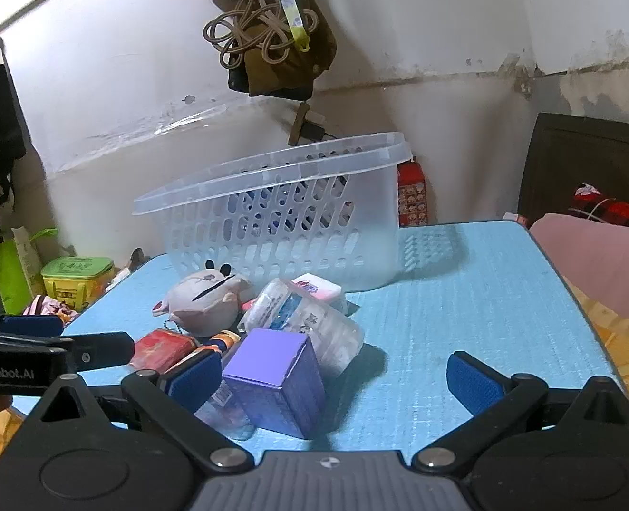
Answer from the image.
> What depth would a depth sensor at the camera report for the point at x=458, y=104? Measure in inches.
~41.3 inches
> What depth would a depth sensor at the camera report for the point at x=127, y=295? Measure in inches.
~18.3 inches
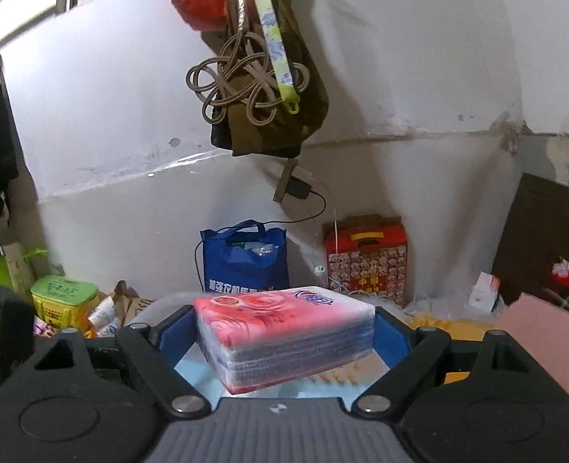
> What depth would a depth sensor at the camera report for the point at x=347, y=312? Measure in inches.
~4.7 inches
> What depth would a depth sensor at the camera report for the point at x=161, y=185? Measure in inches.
~37.4 inches
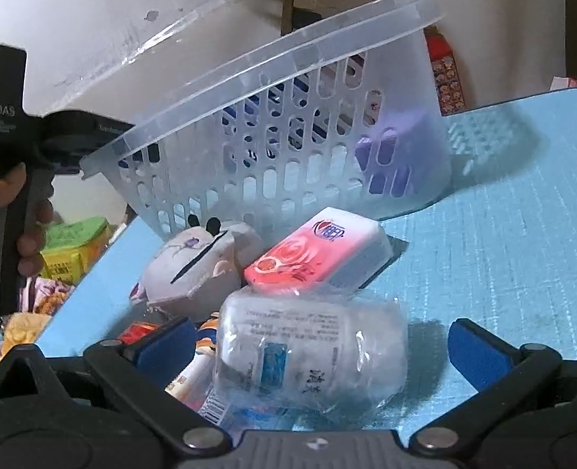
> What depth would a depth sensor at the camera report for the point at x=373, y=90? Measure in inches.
~8.1 inches
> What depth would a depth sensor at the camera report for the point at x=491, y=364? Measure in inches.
~3.6 inches
